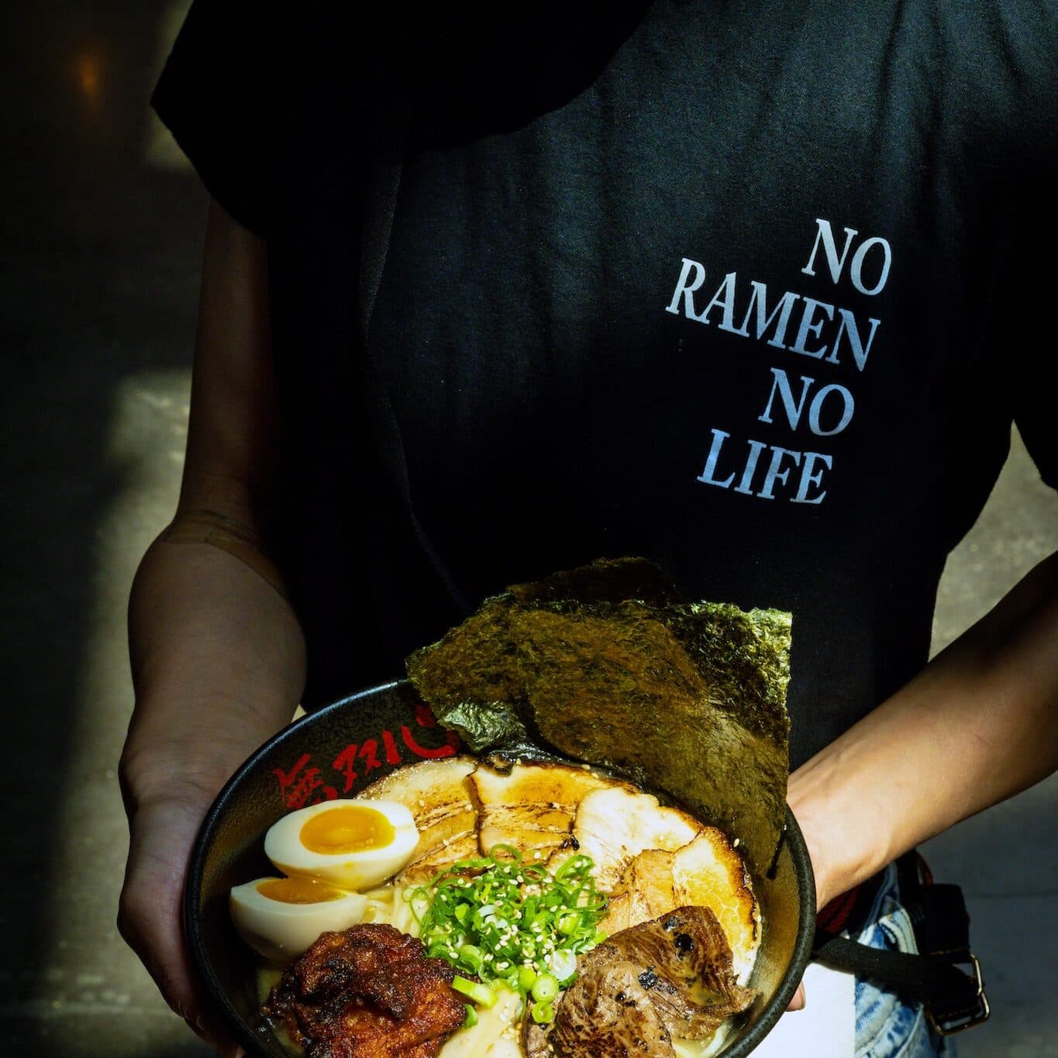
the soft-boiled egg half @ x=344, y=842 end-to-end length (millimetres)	55
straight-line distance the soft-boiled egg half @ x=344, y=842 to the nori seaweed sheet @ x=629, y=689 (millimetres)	124
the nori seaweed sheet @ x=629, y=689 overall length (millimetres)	133
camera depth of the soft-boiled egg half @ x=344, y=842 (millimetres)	631
